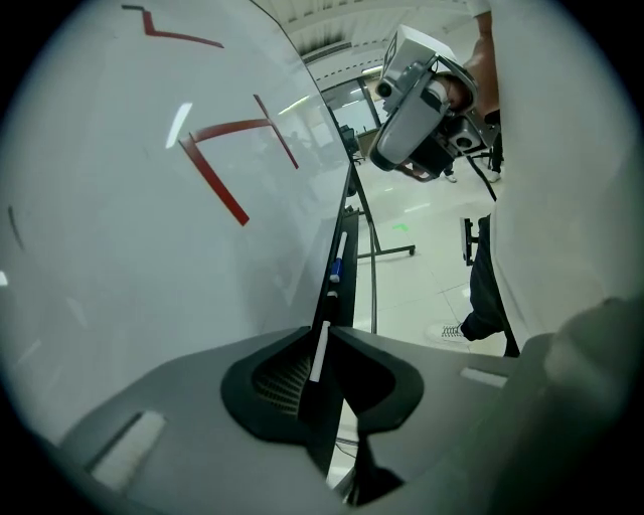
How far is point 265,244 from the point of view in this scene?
129 mm

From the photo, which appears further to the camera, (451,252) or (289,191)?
(451,252)

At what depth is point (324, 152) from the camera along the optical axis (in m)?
0.349

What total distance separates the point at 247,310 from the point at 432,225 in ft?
5.358

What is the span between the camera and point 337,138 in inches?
22.76

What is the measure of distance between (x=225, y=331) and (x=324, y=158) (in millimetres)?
389

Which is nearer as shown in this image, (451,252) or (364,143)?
(451,252)

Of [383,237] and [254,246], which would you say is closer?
[254,246]

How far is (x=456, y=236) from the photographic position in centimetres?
106.0

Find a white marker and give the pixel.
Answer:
(319, 354)

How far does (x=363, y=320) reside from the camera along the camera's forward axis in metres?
0.935

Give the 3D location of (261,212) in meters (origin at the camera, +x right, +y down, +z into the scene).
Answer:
(-0.057, -0.038, 0.131)

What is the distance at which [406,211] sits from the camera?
5.172 ft

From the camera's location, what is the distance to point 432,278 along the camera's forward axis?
3.025 ft

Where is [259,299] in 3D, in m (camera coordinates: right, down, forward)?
(-0.051, 0.036, 0.111)

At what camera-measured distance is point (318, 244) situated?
22.4cm

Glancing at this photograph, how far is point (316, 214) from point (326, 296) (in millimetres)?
126

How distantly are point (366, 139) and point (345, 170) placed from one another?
13.634ft
